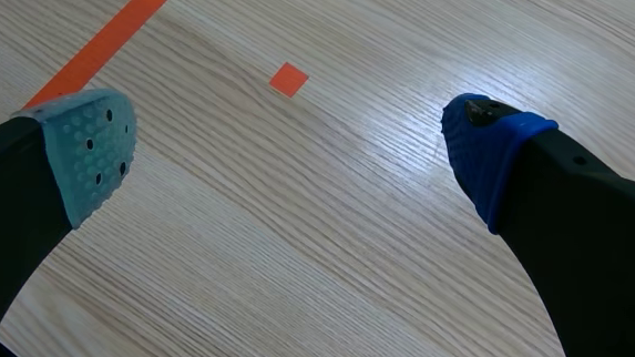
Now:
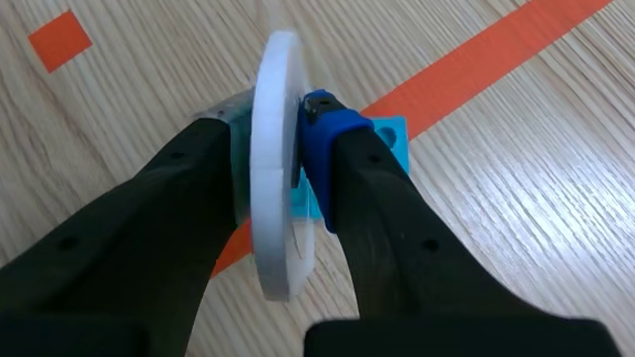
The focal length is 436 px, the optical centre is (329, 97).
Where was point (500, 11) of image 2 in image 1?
out of view
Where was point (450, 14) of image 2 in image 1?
out of view
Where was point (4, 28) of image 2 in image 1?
out of view
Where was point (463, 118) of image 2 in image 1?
out of view
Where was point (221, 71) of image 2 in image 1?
out of view
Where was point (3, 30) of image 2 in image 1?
out of view
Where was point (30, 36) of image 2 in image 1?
out of view
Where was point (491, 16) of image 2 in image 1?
out of view
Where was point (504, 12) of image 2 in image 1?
out of view
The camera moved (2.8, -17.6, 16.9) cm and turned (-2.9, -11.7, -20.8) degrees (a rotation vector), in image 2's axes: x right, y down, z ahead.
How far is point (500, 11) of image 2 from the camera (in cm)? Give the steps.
In image 1: out of view, so can't triangulate
Estimated depth: about 18.8 cm
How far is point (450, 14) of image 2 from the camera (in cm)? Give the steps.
In image 1: out of view, so can't triangulate
Estimated depth: about 18.7 cm
